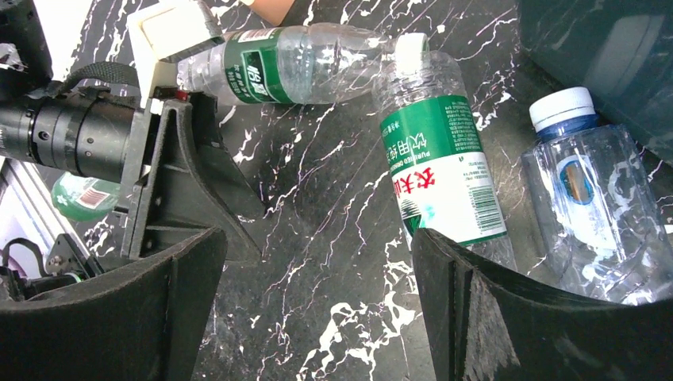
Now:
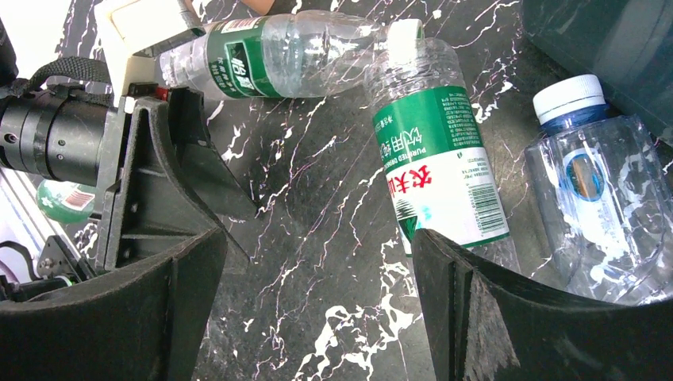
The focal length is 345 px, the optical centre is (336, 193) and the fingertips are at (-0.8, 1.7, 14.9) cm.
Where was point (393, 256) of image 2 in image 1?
[396, 255]
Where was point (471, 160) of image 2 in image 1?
[471, 164]
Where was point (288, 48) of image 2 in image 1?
[302, 57]
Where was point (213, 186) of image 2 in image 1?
[224, 185]
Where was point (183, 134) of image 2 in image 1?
[200, 136]
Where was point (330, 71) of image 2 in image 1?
[339, 79]
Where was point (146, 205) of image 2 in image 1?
[168, 199]
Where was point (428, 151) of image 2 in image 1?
[432, 154]
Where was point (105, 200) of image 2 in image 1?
[133, 193]
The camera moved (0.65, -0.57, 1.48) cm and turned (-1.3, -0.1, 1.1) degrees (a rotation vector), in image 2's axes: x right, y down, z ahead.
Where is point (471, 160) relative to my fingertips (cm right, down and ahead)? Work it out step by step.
Same point in image 1: (471, 164)
Lens distortion: small
Without the rotation = (471, 164) rotated by (1.3, 0.1, -1.1) degrees = (471, 153)
Shift in y = 153 − 160 = -7 px, too small to triangulate
Estimated depth ≈ 19.3 cm
Right of the camera = (x − centre x) × depth / focal length = (471 − 336) × 19.3 / 345 = 7.6 cm
Down from the camera = (y − centre y) × depth / focal length = (160 − 193) × 19.3 / 345 = -1.8 cm
From the fingertips = (right, down, depth) − fingertips = (7.6, -1.8, 19.3) − (-0.8, 1.7, 14.9) = (8.4, -3.5, 4.4) cm
Is that point where the fingertips would close? no
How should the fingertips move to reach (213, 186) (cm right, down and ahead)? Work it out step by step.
Same point in image 1: (224, 185)
Lens distortion: small, but the point shifts too little to triangulate reliably
Estimated depth ≈ 28.8 cm
Right of the camera ≈ -10.4 cm
Down from the camera ≈ -0.7 cm
From the fingertips = (right, down, depth) − fingertips = (-10.4, -0.7, 28.8) − (-0.8, 1.7, 14.9) = (-9.6, -2.4, 13.9) cm
Is that point where the fingertips would close? no
